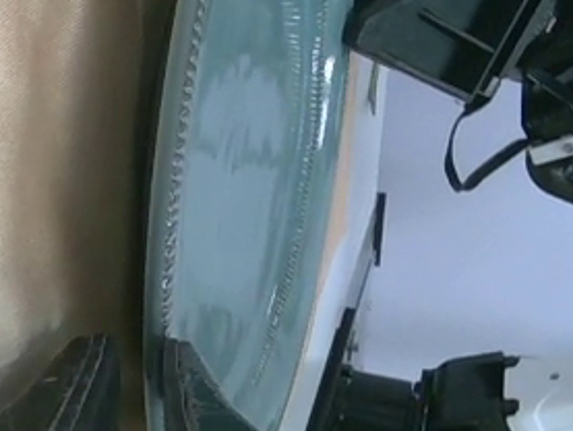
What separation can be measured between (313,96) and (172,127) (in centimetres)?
17.1

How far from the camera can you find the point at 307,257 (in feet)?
1.09

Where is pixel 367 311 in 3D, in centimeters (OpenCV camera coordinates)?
(9.3, 11.5, 98.4)

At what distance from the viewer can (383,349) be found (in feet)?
3.42

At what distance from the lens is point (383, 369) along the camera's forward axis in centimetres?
105.9

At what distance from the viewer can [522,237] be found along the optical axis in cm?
93.1

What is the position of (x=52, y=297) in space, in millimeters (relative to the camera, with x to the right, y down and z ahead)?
(-42, 15, 141)

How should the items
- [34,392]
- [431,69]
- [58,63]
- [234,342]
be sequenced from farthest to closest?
[431,69] → [234,342] → [58,63] → [34,392]

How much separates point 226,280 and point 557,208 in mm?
733

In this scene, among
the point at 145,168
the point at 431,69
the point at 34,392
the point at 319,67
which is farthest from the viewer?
the point at 431,69

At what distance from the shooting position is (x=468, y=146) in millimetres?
883

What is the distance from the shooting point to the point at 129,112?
0.539 feet

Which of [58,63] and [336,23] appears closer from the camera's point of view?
[58,63]

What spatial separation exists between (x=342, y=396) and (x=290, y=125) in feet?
1.39

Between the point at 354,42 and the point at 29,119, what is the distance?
21.9 cm

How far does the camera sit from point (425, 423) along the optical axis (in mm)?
651

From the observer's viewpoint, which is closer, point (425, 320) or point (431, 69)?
point (431, 69)

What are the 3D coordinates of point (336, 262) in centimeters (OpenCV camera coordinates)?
(3.3, 3.3, 57.5)

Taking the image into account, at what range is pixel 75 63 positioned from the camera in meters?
0.14

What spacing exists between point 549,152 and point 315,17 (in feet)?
0.73

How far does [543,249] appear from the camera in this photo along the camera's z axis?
3.065ft

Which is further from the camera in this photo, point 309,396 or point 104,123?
point 309,396

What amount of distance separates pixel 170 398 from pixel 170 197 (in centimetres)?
4.5
